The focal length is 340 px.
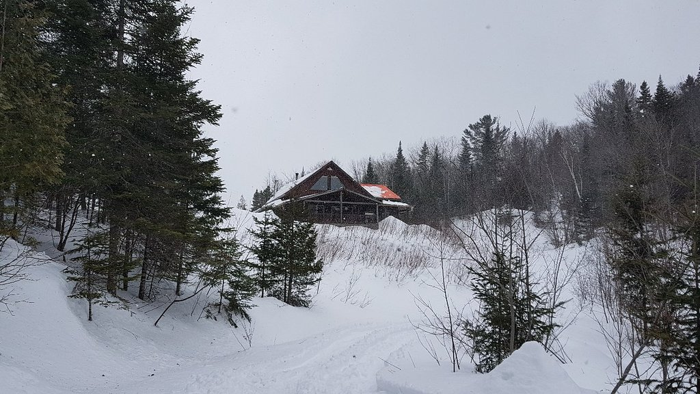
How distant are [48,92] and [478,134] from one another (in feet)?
172

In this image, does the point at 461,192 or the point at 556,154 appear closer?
the point at 461,192

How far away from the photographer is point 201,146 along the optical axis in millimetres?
10227

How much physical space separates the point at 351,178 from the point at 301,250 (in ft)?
74.3

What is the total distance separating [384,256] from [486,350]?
48.7 ft

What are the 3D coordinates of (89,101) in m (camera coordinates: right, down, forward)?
(-6.98, -2.55, 9.15)

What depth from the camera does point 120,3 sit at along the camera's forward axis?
9.58 m

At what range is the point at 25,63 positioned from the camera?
681 centimetres

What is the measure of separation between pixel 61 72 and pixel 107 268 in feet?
16.8

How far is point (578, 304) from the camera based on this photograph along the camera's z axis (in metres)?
14.3

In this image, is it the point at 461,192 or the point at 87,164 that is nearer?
the point at 461,192

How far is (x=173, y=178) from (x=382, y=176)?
59.4 m

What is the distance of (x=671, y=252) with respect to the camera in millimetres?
5480

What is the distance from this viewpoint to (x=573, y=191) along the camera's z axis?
103 feet

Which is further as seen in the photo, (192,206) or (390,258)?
(390,258)

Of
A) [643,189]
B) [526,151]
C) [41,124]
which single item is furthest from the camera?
[643,189]

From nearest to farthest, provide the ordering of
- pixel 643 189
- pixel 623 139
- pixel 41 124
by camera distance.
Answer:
pixel 41 124, pixel 643 189, pixel 623 139

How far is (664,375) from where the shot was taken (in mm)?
3998

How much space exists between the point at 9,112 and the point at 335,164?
2863 cm

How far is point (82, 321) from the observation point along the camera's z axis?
7.32 m

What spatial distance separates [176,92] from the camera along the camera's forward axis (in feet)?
32.1

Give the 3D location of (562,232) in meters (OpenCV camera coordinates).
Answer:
(19.42, 3.27, 31.16)

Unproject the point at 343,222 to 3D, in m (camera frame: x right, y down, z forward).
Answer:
(-0.56, 2.23, 29.69)
